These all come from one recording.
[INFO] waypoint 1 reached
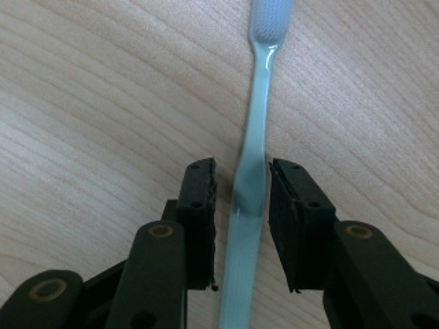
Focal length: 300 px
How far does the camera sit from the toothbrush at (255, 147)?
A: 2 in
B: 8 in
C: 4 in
C

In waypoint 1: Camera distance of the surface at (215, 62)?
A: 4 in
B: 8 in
A

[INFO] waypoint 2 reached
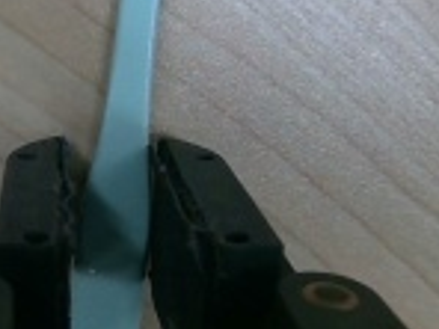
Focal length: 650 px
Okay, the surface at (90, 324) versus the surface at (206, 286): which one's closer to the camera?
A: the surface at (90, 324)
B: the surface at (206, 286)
B

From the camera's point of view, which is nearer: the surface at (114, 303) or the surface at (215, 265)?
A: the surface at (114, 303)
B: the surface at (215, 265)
B

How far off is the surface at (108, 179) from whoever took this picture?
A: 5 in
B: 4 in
B

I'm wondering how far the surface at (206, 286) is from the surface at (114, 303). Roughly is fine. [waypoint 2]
1 in

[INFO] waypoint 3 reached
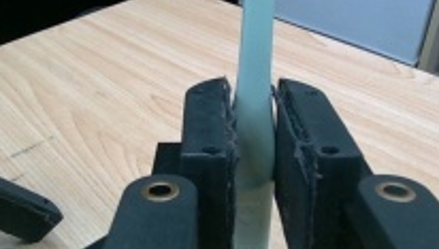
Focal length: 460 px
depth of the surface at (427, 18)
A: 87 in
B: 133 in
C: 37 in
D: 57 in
D

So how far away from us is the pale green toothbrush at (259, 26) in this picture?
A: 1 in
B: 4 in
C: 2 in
B

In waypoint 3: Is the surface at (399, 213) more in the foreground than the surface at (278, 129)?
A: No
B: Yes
B

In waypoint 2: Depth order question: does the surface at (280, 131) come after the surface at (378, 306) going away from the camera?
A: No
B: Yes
B

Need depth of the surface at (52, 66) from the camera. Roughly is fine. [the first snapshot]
4 in

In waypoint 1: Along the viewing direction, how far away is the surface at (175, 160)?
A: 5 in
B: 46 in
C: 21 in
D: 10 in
A

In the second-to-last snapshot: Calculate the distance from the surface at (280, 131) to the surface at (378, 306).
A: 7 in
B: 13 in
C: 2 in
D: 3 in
C

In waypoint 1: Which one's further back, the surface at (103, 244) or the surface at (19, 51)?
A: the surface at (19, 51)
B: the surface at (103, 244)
B

